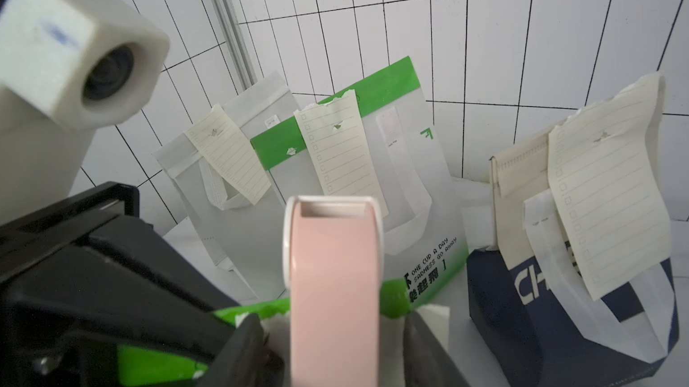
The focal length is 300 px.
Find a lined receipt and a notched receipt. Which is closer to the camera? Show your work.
Lined receipt: pixel (609, 202), depth ~ 20.5 cm
Notched receipt: pixel (331, 122), depth ~ 30.5 cm
Depths: 20.5 < 30.5
Closer: lined receipt
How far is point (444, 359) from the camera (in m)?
0.072
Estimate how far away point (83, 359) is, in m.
0.094
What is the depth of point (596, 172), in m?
0.200
